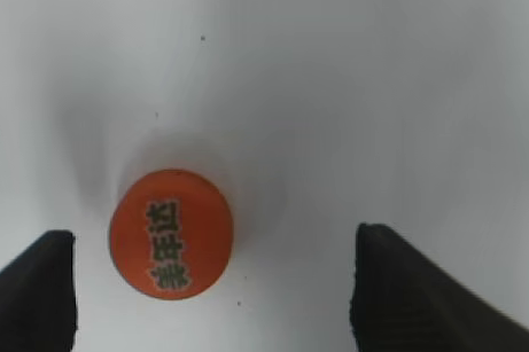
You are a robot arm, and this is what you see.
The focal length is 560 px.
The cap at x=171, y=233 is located 0.5in from the end effector's fingertips.
